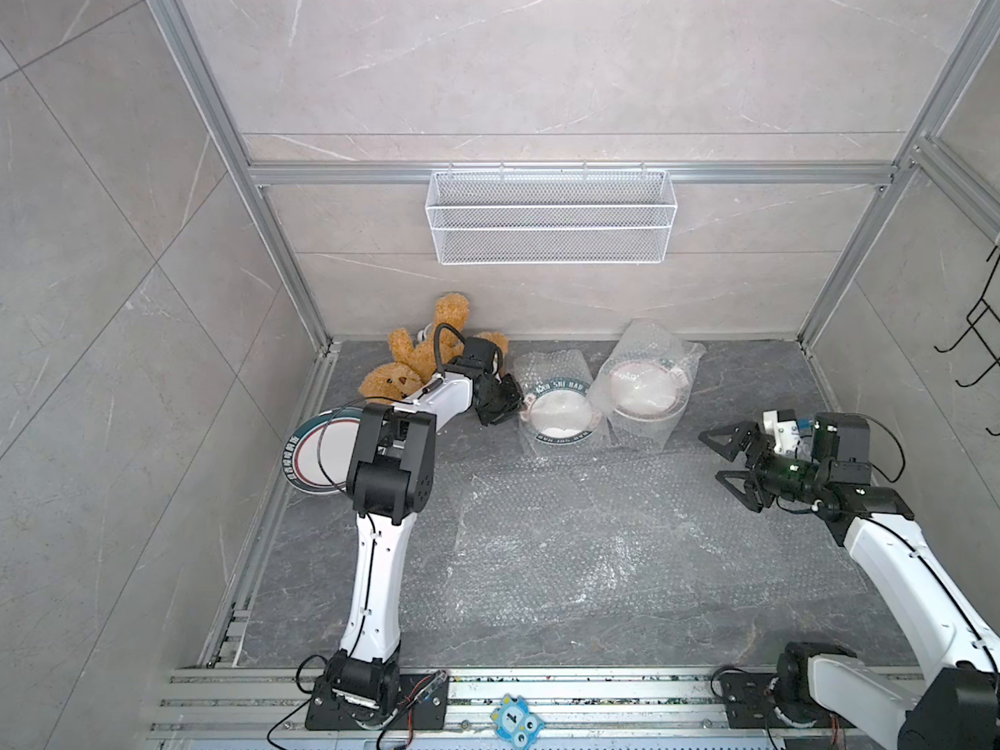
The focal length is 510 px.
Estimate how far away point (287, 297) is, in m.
1.122
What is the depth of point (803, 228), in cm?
104.2
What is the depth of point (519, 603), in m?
0.836
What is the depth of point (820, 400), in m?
1.126
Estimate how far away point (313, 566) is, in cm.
88.5
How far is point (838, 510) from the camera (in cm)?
59.4
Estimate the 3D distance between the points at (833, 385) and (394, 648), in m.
1.083
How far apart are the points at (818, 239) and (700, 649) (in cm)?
83.3
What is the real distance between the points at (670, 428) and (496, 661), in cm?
53.8
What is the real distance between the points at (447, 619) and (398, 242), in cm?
73.0
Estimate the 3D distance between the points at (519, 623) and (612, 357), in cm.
58.6
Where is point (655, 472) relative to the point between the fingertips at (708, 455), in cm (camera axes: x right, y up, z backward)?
-4.6, -5.8, -17.4
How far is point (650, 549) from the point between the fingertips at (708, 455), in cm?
20.8
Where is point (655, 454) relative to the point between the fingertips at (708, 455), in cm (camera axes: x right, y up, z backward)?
-4.0, -2.8, -20.5
